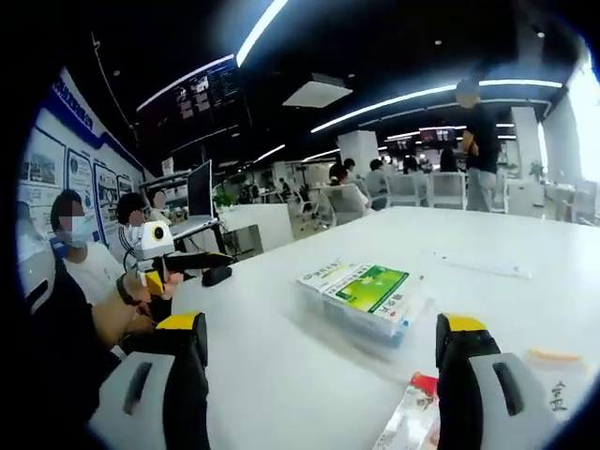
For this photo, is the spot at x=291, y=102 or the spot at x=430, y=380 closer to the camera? The spot at x=430, y=380 is closer.
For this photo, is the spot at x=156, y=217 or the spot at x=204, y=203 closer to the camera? The spot at x=204, y=203 is closer.
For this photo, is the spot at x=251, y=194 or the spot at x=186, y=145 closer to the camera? The spot at x=186, y=145 is closer.
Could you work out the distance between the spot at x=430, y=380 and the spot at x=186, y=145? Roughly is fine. Approximately 1.08 metres.
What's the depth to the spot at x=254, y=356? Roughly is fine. Around 0.24 metres.
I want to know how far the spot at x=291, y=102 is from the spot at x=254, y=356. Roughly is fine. Looks like 3.74 metres.
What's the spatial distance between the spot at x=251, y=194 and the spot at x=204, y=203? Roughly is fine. I get 4.56 metres.
